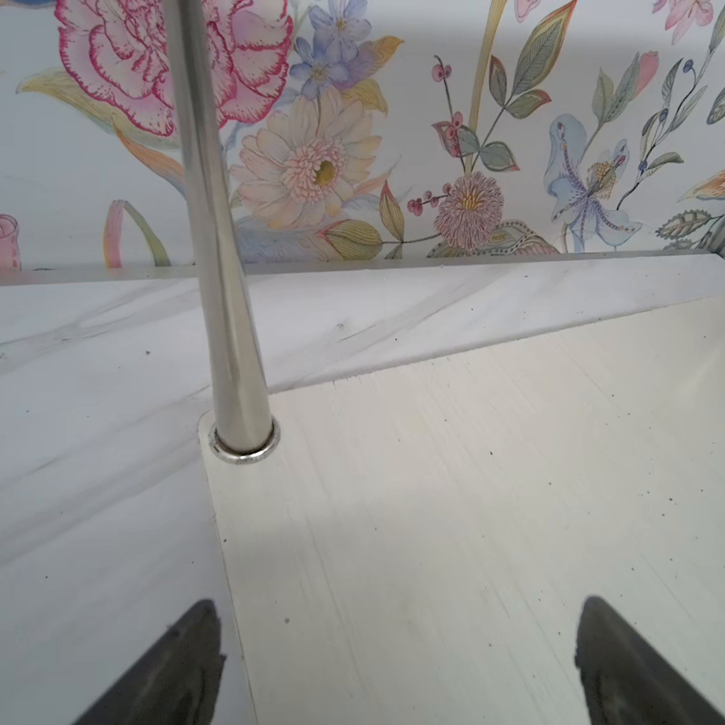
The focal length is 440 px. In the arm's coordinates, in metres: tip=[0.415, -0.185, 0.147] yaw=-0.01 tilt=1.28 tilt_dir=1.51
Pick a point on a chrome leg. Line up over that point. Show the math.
Chrome leg: pixel (245, 431)
Where the gripper would land: (355, 711)
Offset right in the image ≈ -0.057 m
Offset up in the image ≈ 0.091 m
Image right, in the arm's axes = (cos(yaw), sin(yaw)) = (cos(-0.01), sin(-0.01)) = (1.000, -0.010)
Image up, in the arm's axes = (-sin(yaw), cos(yaw)) = (0.010, 1.000)
Move = offset right × image right + offset up × image up = -0.057 × (1.000, -0.010) + 0.091 × (0.010, 1.000) = (-0.056, 0.092) m
Target = tip + move = (0.415, -0.185) + (-0.056, 0.092) = (0.359, -0.093) m
Distance to move = √((-0.056)² + 0.092²) = 0.108 m
Already lined up (within 0.02 m)? 0.108 ≥ 0.02, so no
